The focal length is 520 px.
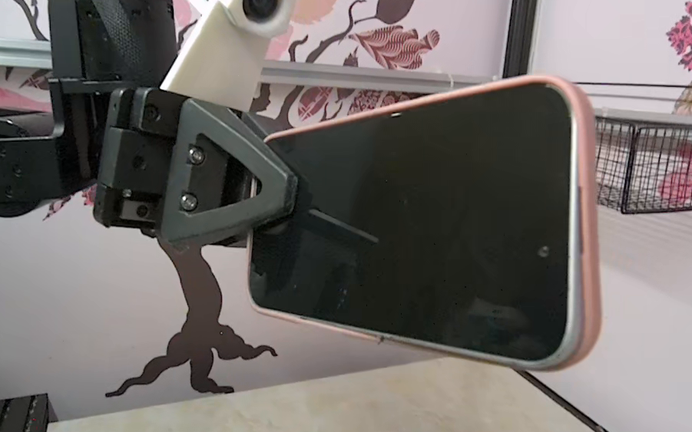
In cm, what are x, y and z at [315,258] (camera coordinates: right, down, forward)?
(-1.2, 1.5, 20.0)

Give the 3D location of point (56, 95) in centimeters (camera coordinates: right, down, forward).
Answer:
(-17.6, -6.9, 31.7)

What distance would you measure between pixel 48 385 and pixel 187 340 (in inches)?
7.54

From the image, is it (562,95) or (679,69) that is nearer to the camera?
(562,95)

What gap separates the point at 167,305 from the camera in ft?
2.54

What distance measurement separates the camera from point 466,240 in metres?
0.15

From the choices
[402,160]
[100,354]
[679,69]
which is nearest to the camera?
[402,160]

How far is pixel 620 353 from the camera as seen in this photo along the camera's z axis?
2.440 feet

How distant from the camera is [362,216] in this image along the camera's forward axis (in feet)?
0.60

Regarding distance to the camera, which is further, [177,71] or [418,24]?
[418,24]

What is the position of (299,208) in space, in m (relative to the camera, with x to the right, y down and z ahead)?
(-0.019, -0.003, 0.210)

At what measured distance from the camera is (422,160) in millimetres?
163

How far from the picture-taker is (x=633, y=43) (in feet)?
2.32

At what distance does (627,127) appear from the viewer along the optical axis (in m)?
0.69

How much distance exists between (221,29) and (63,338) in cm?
62.2

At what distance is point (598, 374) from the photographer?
77.9cm

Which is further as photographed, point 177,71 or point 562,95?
point 177,71

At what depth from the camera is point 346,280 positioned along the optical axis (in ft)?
0.61

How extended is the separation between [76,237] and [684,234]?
80.7 cm

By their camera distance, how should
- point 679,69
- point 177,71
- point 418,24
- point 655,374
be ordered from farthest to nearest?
point 418,24, point 655,374, point 679,69, point 177,71

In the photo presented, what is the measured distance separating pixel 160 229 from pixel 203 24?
9.8 centimetres

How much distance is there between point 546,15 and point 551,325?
84.4cm

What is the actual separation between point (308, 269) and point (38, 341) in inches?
26.38
